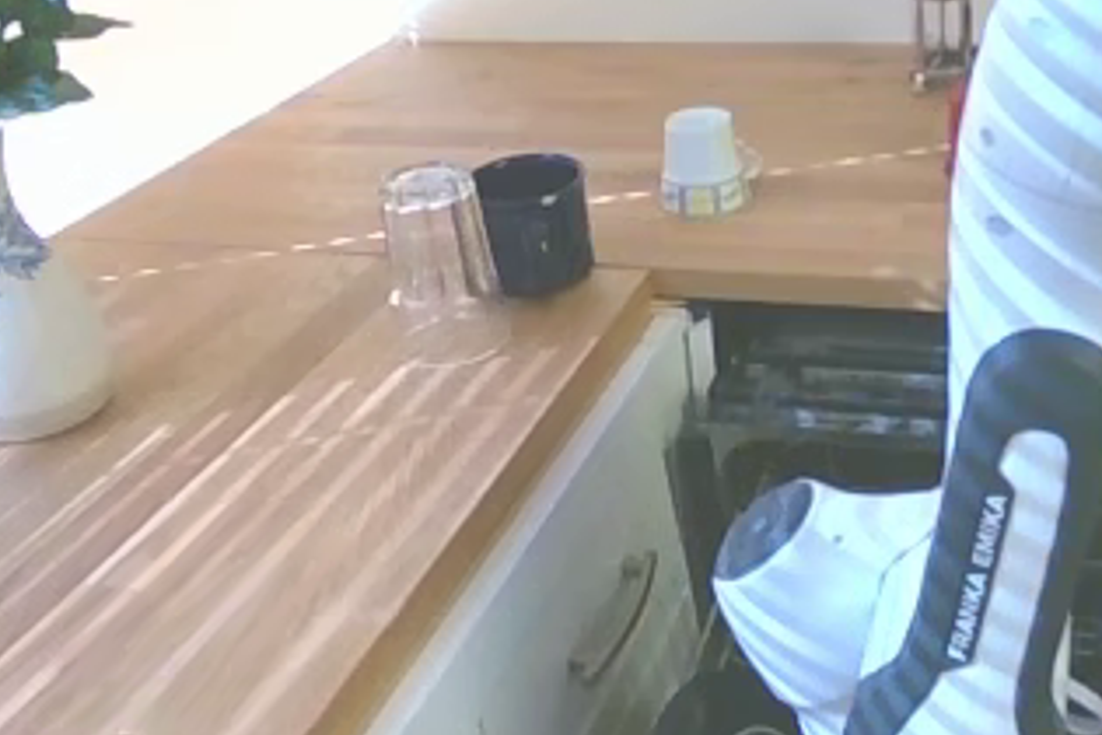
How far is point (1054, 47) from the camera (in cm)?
56.2
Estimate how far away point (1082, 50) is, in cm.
55.4
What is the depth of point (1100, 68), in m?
0.552
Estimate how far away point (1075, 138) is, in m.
0.564
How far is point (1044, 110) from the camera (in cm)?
57.0
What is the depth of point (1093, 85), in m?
0.555
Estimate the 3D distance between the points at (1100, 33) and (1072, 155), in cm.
5.1
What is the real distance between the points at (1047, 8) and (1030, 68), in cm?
2.5
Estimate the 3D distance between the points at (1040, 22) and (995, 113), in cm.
4.8
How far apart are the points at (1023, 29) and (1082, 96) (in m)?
0.041
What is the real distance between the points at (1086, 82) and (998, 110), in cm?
4.8
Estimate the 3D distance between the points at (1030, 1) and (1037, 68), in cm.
2.9
